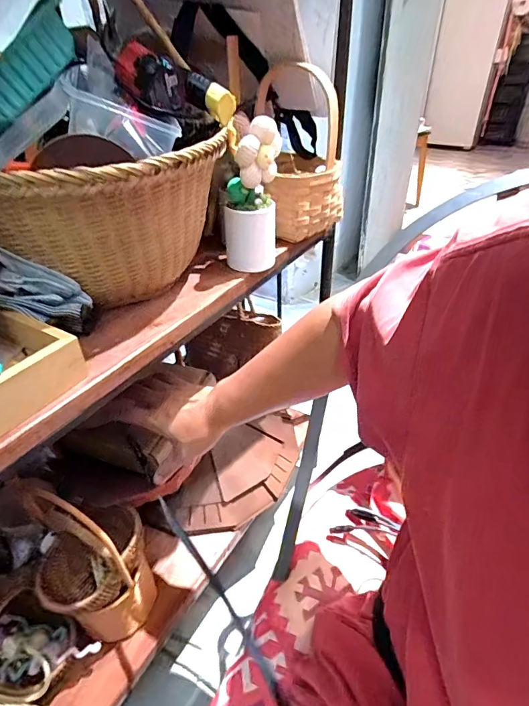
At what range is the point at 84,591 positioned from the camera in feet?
2.02

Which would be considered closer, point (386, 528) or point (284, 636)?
point (284, 636)

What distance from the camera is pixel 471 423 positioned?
0.23 metres

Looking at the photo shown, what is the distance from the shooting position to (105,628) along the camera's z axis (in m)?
0.64

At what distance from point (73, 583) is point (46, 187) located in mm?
561

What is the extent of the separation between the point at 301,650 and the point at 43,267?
0.51 m

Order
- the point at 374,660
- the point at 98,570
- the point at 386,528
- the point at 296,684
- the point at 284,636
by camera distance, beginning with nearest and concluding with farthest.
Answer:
the point at 374,660
the point at 296,684
the point at 284,636
the point at 386,528
the point at 98,570

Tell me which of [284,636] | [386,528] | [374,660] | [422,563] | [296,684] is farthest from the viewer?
[386,528]

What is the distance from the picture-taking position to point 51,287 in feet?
1.37

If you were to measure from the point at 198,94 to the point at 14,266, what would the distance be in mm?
260

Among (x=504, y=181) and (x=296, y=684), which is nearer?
(x=296, y=684)

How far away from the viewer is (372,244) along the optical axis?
2032mm

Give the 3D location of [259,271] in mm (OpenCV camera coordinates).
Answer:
(-7, -108, 558)

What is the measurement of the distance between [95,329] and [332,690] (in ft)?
1.32

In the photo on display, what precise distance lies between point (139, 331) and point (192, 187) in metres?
0.16

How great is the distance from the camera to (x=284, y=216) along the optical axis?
0.60 metres

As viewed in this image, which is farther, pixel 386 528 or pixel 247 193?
pixel 386 528

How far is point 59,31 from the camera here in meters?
0.39

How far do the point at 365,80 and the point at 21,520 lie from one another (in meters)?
1.68

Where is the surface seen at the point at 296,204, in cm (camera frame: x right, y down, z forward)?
(4.5, -20.9, 59.3)

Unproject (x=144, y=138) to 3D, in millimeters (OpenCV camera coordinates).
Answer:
(-109, -195, 384)

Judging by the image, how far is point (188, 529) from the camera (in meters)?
0.78

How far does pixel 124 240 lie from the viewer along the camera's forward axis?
1.326 feet
